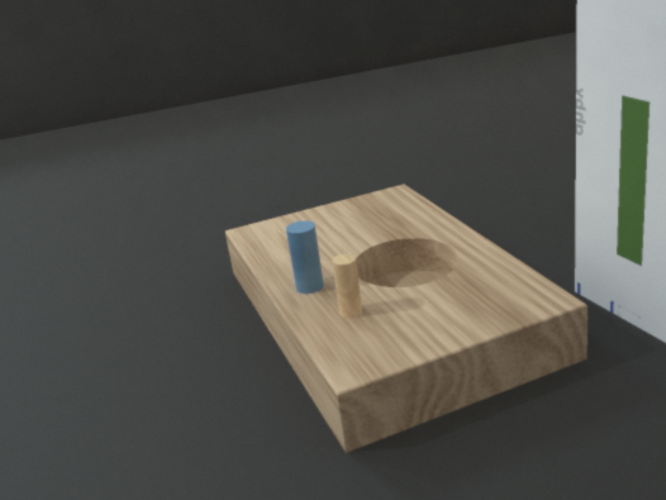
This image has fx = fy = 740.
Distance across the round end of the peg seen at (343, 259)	0.9 centimeters
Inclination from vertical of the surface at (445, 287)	90°
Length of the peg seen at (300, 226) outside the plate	2.7 centimeters
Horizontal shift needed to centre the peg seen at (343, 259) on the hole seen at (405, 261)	4.5 centimeters
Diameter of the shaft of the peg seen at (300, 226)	1.2 centimeters
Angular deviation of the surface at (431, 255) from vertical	0°
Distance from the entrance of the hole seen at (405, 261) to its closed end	1.7 centimeters
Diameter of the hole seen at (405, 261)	4.6 centimeters
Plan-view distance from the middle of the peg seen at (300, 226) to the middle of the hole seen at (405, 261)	4.3 centimeters
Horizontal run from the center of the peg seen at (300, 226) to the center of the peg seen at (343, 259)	2.9 centimeters
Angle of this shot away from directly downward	64°
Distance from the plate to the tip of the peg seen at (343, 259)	2.3 centimeters
